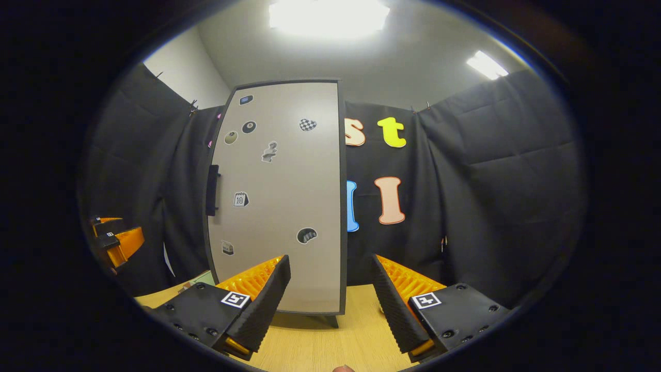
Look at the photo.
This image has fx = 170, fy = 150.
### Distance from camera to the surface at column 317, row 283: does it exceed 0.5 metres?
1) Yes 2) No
2) No

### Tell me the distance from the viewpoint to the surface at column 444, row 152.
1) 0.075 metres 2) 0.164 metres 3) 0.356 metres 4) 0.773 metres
4) 0.773 metres

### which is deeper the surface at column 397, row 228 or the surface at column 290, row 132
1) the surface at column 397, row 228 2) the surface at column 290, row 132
1) the surface at column 397, row 228

